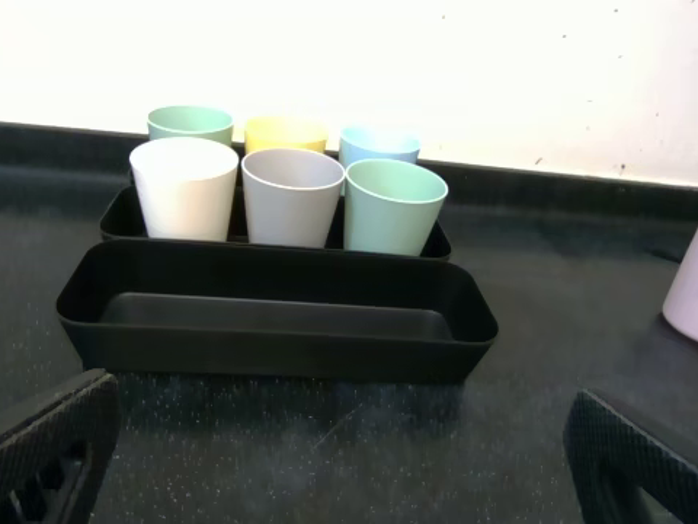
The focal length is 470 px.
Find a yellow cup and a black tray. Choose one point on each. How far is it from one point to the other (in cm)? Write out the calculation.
Yellow cup: at (262, 128), depth ≈ 42.4 cm
Black tray: at (175, 306), depth ≈ 33.3 cm
Offset across the image ≈ 16.0 cm
Depth offset = 42.4 − 33.3 = 9.1 cm
Distance = √(offset across the image² + depth offset²) = √(16.0² + 9.1²) = 18.4 cm
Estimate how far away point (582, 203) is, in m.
0.527
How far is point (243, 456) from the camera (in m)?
0.245
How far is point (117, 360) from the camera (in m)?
0.271
